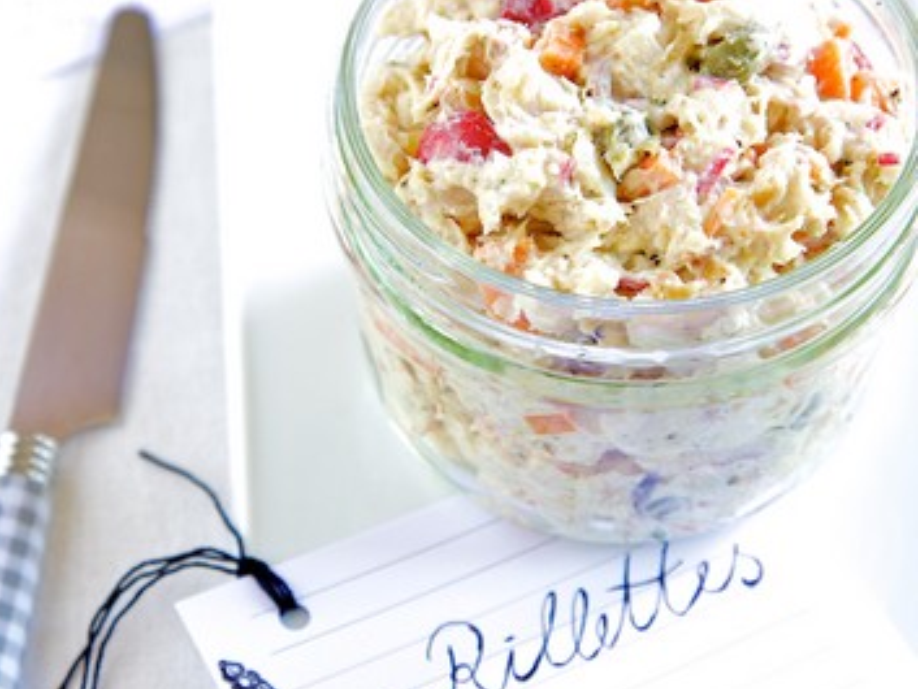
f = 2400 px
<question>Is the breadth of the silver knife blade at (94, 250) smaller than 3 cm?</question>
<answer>yes</answer>
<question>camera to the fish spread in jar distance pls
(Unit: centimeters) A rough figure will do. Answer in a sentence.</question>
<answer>The camera is separated from the fish spread in jar by 38 cm.</answer>
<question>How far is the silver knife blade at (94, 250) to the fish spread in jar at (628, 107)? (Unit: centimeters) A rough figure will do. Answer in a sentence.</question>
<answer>The silver knife blade at (94, 250) and the fish spread in jar at (628, 107) sit about 14 cm from each other.</answer>
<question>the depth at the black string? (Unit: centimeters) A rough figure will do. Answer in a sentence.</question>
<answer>The estimated depth of the black string from the camera is 44 cm.</answer>
